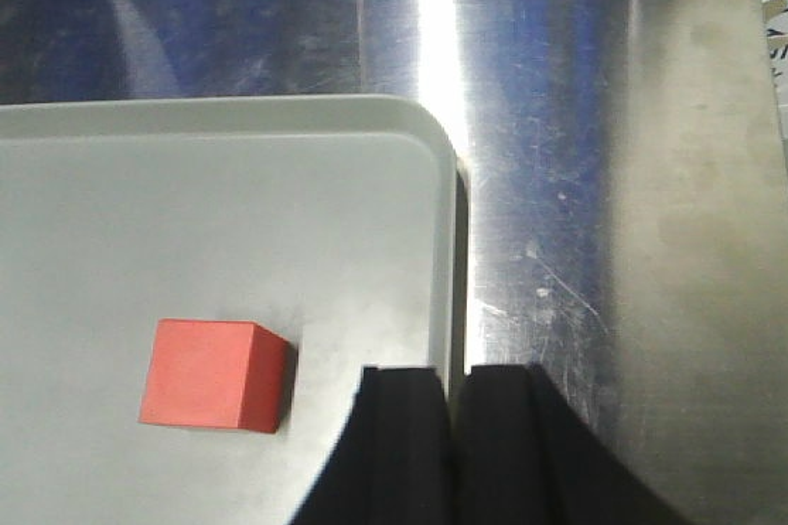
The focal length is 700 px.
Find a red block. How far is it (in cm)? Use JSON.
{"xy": [215, 374], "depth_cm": 23.6}
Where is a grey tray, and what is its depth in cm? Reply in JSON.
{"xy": [293, 215], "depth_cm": 29.4}
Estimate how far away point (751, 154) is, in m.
0.28
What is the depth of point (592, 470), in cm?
8.6
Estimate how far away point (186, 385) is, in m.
0.24
